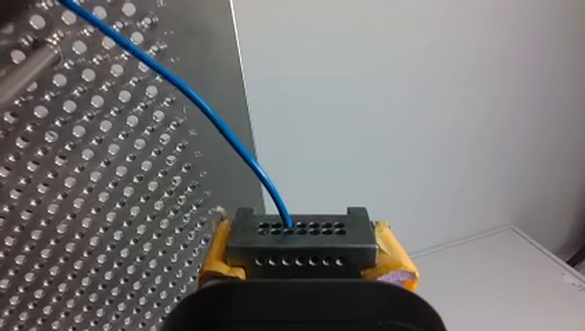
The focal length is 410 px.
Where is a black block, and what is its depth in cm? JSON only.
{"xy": [301, 242], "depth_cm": 11.2}
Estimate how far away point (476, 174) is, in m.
1.387
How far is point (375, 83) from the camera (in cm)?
110.5
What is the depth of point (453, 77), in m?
1.186
